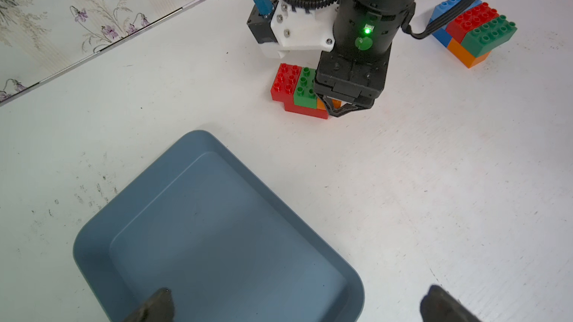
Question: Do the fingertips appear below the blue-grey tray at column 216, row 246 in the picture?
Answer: Yes.

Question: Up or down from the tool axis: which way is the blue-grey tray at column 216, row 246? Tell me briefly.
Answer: You'd move down.

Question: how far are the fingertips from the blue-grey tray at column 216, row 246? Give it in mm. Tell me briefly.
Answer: approx 230 mm

